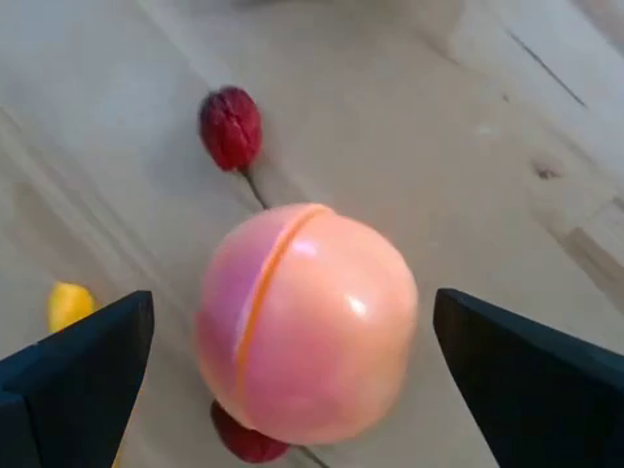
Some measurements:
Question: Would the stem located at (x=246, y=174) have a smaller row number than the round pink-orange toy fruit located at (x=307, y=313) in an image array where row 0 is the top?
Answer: yes

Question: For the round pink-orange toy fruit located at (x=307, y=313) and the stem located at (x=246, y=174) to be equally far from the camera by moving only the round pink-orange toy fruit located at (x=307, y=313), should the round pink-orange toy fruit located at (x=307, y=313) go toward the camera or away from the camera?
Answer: away from the camera

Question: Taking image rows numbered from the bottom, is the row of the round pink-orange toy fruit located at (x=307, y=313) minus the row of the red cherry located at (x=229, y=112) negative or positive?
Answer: negative

